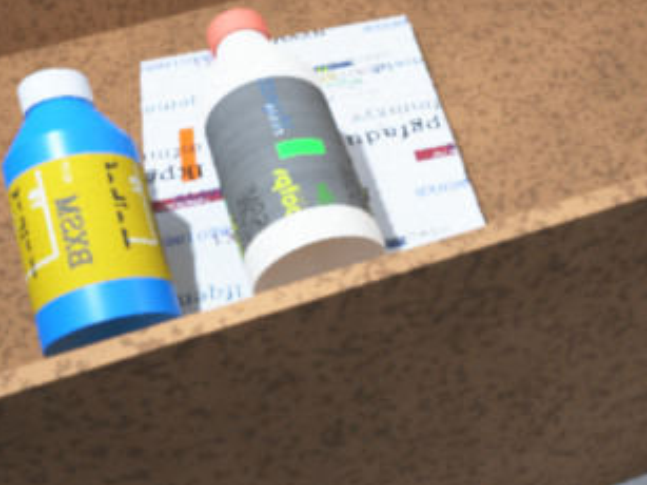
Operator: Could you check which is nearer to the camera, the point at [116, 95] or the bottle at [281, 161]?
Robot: The closer one is the bottle at [281, 161].
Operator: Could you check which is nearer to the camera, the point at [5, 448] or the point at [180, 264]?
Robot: The closer one is the point at [5, 448].
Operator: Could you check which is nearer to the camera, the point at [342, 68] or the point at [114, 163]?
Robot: The closer one is the point at [114, 163].
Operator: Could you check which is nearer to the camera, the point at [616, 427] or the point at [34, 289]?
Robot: The closer one is the point at [616, 427].
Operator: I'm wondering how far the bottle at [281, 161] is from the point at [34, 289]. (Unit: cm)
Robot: 11 cm
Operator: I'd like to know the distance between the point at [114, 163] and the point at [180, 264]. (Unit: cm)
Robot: Looks like 7 cm.
